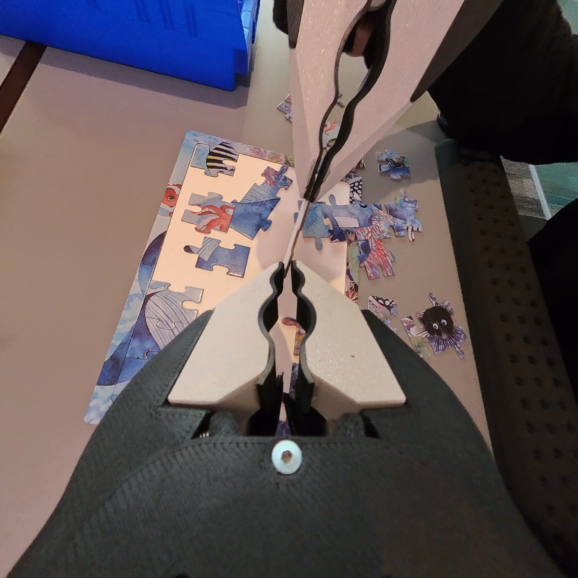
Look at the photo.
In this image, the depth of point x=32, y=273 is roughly 8.0 inches.
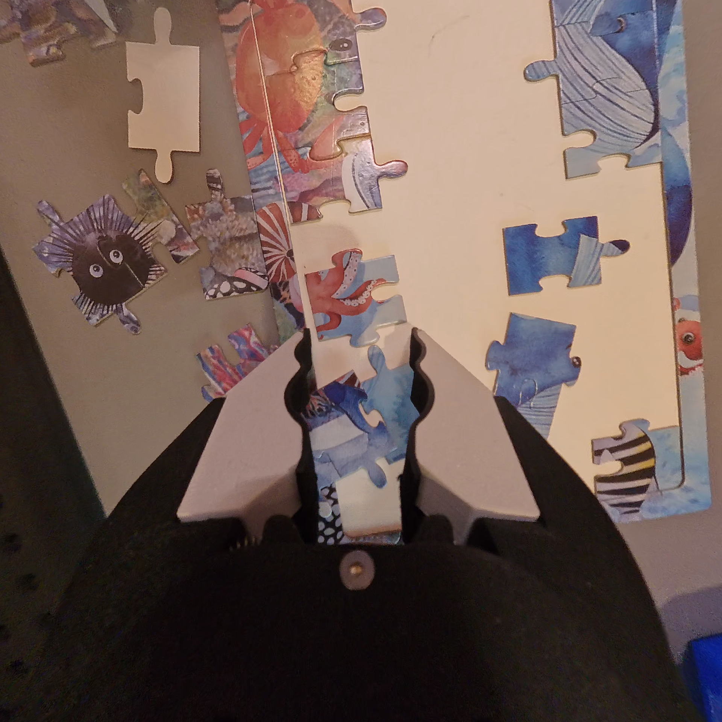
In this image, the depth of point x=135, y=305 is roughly 6.2 inches.
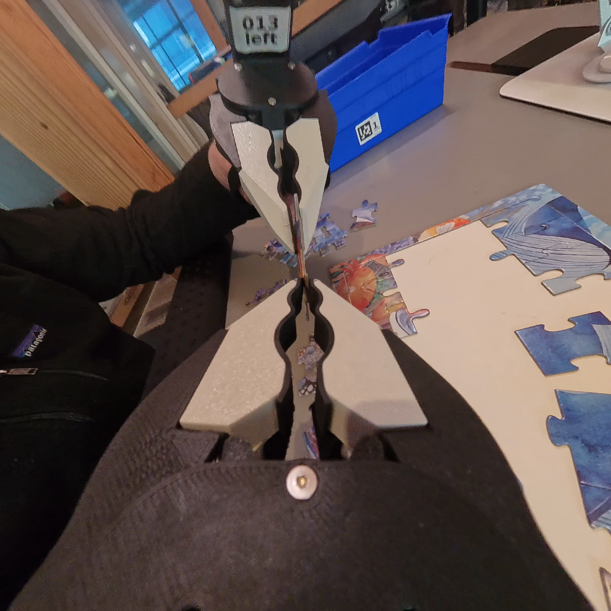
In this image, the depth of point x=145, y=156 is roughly 27.3 inches.
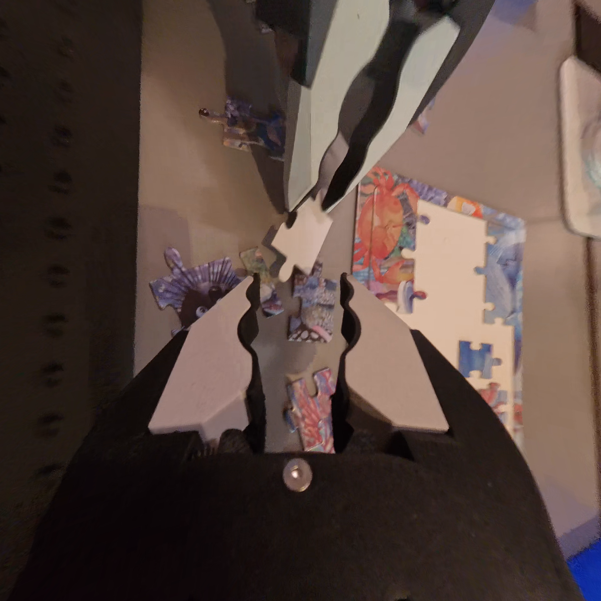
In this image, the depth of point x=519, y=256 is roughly 10.9 inches.
